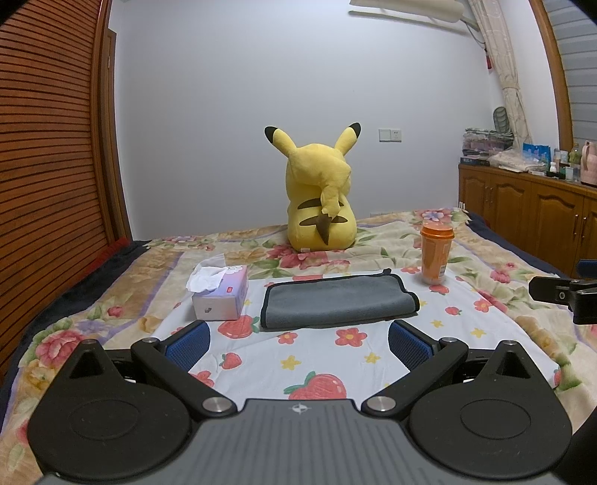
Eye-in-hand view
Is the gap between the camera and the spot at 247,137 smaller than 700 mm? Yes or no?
No

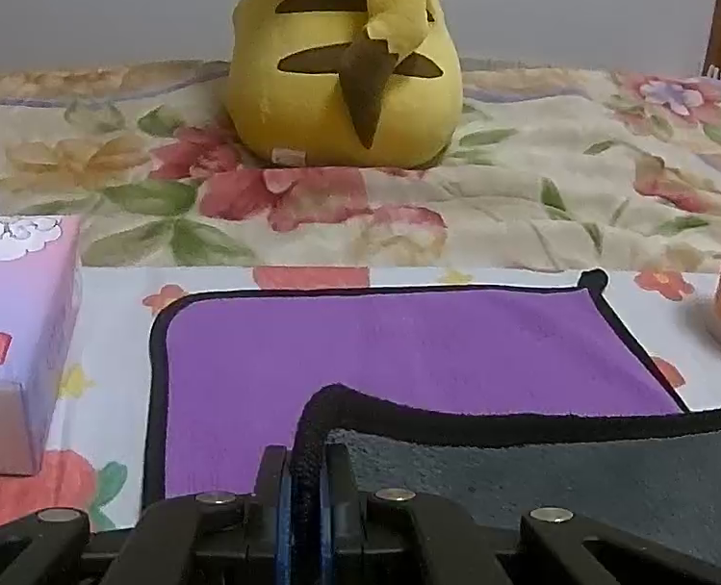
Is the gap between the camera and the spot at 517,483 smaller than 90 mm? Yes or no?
No

